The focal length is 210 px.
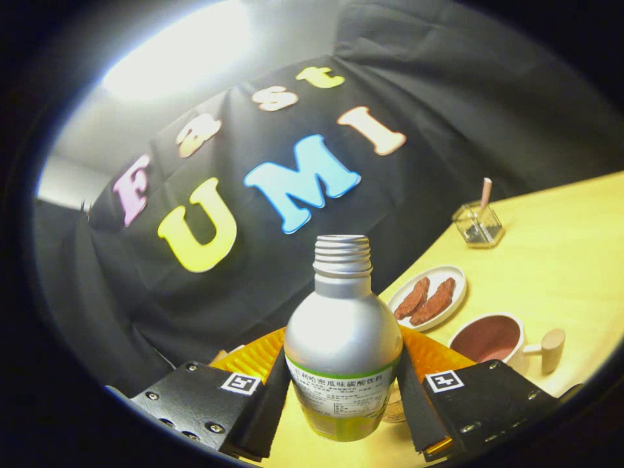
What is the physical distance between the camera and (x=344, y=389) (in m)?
0.078

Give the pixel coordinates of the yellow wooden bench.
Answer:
(572, 260)

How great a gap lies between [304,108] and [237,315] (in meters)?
0.969

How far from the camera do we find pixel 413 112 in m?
0.795

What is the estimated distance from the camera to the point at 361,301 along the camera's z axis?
0.317ft

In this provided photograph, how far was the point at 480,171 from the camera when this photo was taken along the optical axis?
0.688 meters

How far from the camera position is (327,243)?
0.327ft

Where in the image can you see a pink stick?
[486, 194]

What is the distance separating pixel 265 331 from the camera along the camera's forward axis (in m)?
0.639

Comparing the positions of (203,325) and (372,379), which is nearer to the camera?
(372,379)

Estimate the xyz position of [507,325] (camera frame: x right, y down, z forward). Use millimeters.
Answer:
(174, 97, 113)

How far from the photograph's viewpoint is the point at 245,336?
2.085 ft

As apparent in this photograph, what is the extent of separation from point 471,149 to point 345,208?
2.208 feet

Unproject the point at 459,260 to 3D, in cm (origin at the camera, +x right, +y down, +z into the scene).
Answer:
(37.3, 7.7, 44.7)

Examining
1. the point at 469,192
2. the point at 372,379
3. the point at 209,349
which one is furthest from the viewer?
the point at 469,192

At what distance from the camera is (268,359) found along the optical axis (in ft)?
0.307

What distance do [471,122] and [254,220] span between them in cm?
100.9

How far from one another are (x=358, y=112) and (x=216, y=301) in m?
1.030
